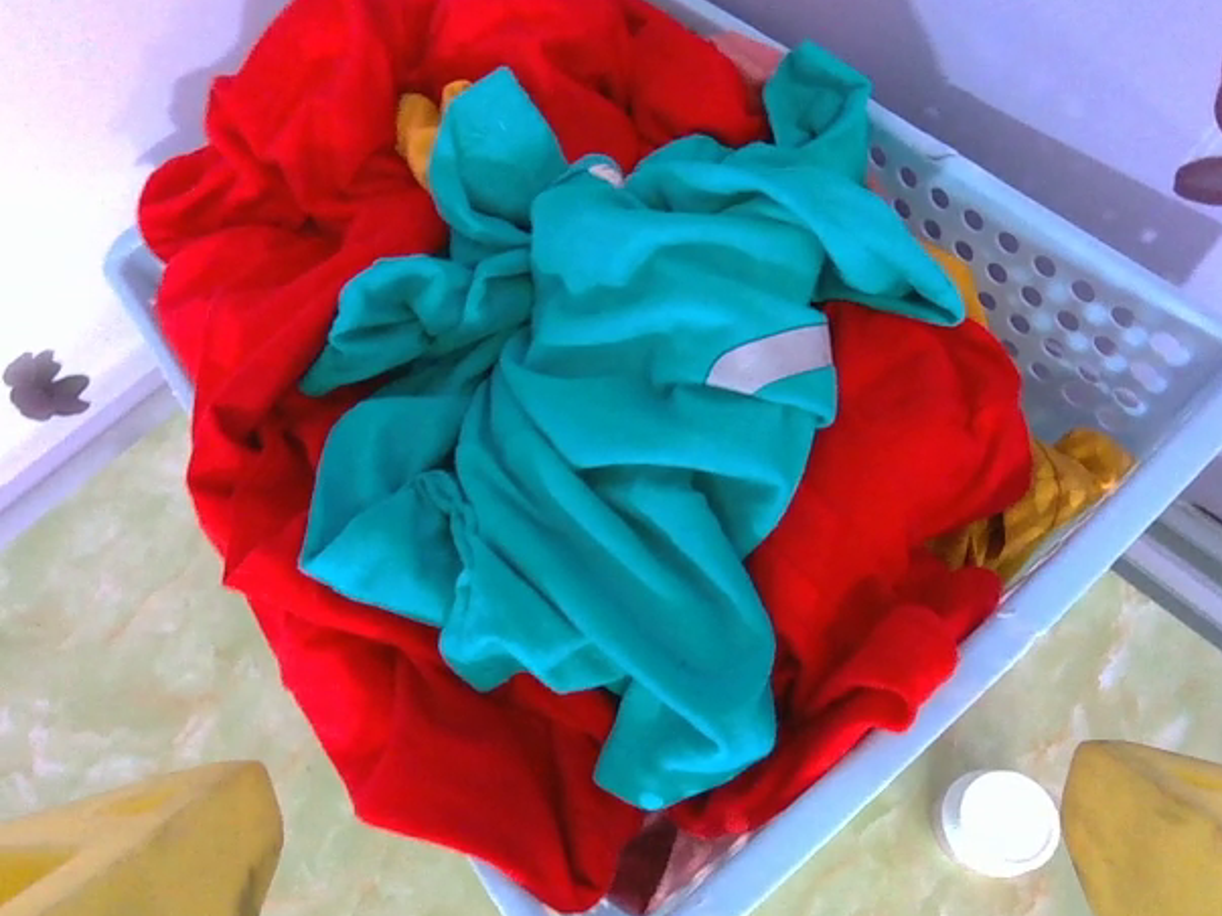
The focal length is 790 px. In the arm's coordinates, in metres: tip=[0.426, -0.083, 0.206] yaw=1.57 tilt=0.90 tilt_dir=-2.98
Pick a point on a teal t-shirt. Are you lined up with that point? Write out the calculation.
Teal t-shirt: at (570, 465)
Where the gripper would land, going straight down: (759, 826)
Error right in the picture ≈ -0.043 m
Error up in the picture ≈ 0.092 m
Picture right, in the arm's axes = (cos(yaw), sin(yaw)) = (cos(1.57), sin(1.57)) = (0.001, 1.000)
Picture up, in the arm's axes = (-sin(yaw), cos(yaw)) = (-1.000, 0.001)
Move = error right × picture right + error up × picture up = -0.043 × (0.001, 1.000) + 0.092 × (-1.000, 0.001) = (-0.092, -0.043) m
New position = tip + move = (0.426, -0.083) + (-0.092, -0.043) = (0.334, -0.126) m
Length of the move = √((-0.092)² + (-0.043)²) = 0.102 m
Lined up (within 0.02 m)? 0.102 ≥ 0.02, so no
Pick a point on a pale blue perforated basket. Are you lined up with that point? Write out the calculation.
Pale blue perforated basket: at (1115, 353)
Where the gripper would land, going straight down: (759, 826)
Error right in the picture ≈ 0.121 m
Error up in the picture ≈ 0.136 m
Picture right, in the arm's axes = (cos(yaw), sin(yaw)) = (cos(1.57), sin(1.57)) = (0.001, 1.000)
Picture up, in the arm's axes = (-sin(yaw), cos(yaw)) = (-1.000, 0.001)
Move = error right × picture right + error up × picture up = 0.121 × (0.001, 1.000) + 0.136 × (-1.000, 0.001) = (-0.136, 0.121) m
New position = tip + move = (0.426, -0.083) + (-0.136, 0.121) = (0.290, 0.038) m
Length of the move = √((-0.136)² + 0.121²) = 0.182 m
Lined up (within 0.02 m)? 0.182 ≥ 0.02, so no
